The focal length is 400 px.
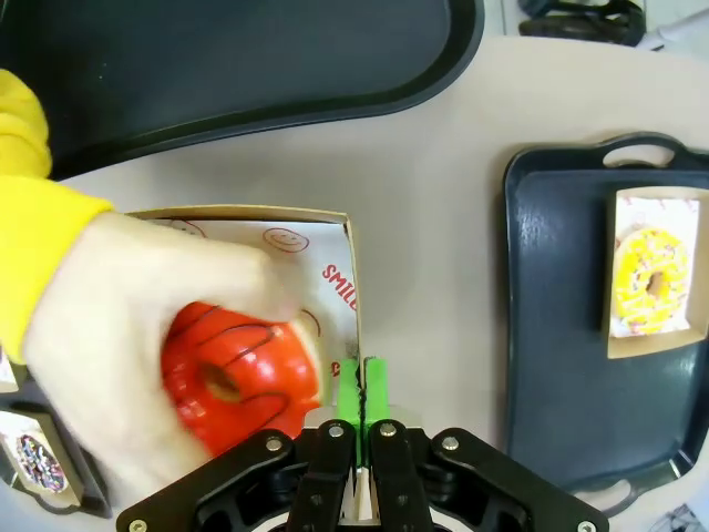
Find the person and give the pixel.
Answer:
(145, 366)

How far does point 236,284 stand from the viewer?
140 mm

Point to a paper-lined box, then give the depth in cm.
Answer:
(334,259), 15.3 cm

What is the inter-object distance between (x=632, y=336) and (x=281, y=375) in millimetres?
321

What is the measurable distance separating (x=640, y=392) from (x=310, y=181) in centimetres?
39.7

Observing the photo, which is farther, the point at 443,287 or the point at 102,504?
the point at 102,504

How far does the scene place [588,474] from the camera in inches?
14.34

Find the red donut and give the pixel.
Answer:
(239, 381)

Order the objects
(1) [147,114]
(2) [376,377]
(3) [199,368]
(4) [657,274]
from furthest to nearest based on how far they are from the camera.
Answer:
(1) [147,114]
(4) [657,274]
(3) [199,368]
(2) [376,377]

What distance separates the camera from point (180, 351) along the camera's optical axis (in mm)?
165

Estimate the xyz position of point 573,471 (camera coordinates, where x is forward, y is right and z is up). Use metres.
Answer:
(0.363, 0.242, -0.218)

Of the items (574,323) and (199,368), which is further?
(574,323)

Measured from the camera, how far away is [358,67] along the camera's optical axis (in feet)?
0.955

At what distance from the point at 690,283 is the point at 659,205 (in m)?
0.095

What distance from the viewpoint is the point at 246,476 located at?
3.44 inches

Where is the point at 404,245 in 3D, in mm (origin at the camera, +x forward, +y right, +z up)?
(327, 40, 24)

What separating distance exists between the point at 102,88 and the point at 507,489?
42.7 centimetres

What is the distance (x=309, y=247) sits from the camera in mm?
152

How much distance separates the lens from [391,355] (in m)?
0.348

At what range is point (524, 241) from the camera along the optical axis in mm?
314
